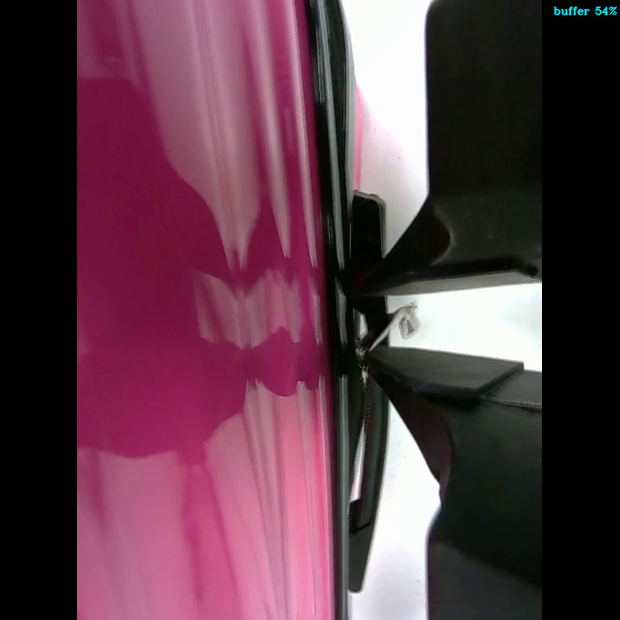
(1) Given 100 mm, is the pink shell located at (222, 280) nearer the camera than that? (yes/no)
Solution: Yes
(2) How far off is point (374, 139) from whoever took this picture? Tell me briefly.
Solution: The range from the camera to point (374, 139) is 208 mm.
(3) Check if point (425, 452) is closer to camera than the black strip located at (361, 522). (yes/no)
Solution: Yes
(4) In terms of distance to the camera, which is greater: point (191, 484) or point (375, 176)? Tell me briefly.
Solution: Depth comparison of point (191, 484) and point (375, 176): the farther is point (375, 176).
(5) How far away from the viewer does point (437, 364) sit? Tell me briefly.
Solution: The z-distance from the camera to point (437, 364) is 105 mm.
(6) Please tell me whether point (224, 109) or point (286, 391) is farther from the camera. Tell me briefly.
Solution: From the camera's viewpoint, the farther of point (224, 109) and point (286, 391) is point (286, 391).
